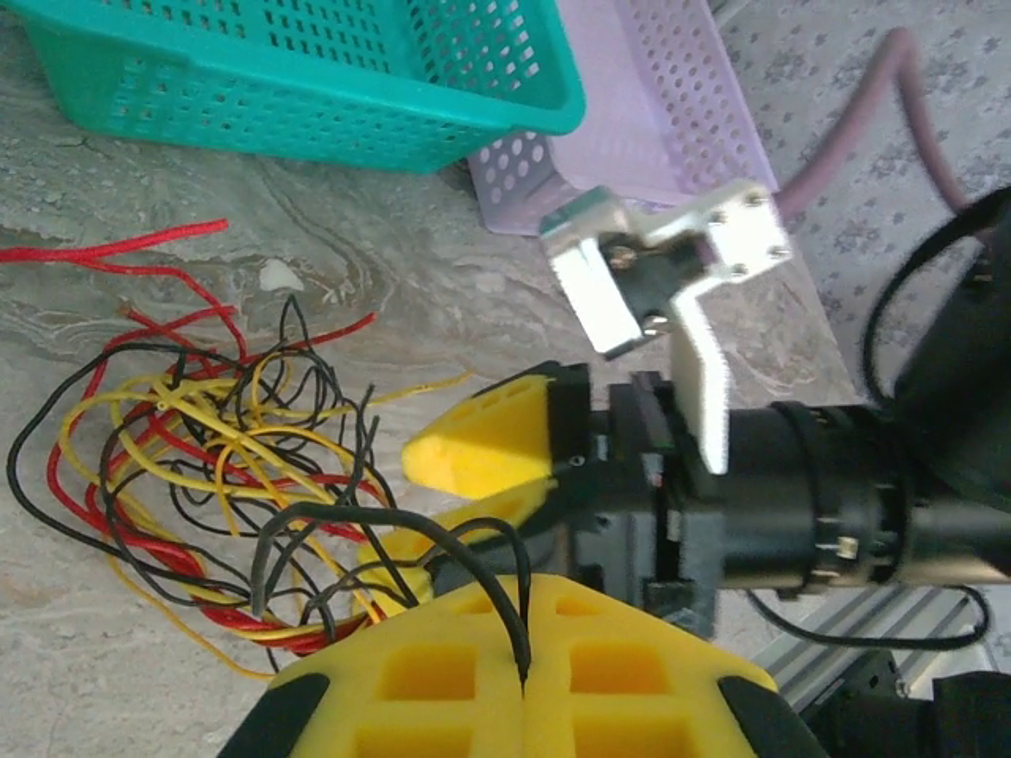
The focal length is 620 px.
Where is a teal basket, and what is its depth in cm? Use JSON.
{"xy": [405, 86], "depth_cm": 25.7}
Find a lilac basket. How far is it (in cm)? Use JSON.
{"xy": [668, 133], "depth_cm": 56.3}
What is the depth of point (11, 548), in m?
0.22
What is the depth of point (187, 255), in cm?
28.8
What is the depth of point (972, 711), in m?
0.37
